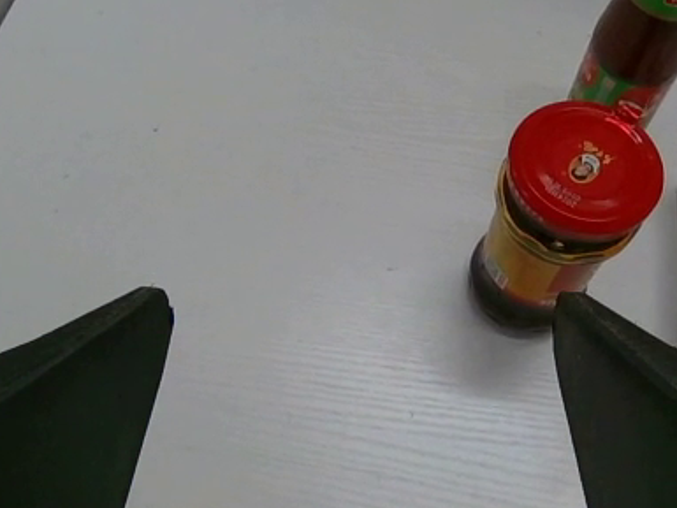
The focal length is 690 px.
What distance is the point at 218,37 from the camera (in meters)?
0.491

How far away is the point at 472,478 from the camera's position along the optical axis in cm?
35.7

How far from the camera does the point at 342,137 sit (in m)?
0.451

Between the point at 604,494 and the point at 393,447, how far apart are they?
0.259m

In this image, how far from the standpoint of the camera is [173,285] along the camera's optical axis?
16.14 inches

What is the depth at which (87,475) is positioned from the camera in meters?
0.116

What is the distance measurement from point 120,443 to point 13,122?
0.397 meters

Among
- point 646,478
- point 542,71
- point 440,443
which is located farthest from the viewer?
point 542,71

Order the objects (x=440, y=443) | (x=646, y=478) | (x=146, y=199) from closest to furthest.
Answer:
(x=646, y=478) < (x=440, y=443) < (x=146, y=199)

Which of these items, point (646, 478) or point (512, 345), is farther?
point (512, 345)

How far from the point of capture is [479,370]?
1.250 ft

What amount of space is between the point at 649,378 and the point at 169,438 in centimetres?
31.9

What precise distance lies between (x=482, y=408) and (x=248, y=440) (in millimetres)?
126

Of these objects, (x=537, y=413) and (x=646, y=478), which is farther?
(x=537, y=413)

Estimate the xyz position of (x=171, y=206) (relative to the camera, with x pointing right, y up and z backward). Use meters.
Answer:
(-0.102, 0.030, -0.433)

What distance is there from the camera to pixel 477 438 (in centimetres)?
36.5

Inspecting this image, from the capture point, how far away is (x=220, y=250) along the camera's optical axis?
0.419 m

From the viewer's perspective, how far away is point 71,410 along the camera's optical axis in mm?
110

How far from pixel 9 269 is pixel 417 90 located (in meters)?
0.280

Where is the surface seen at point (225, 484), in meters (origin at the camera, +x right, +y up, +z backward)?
(-0.057, -0.118, -0.361)

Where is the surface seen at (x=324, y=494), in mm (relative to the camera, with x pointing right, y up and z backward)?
(-7, -122, -357)

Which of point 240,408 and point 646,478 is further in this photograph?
point 240,408

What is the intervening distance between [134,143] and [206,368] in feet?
0.531
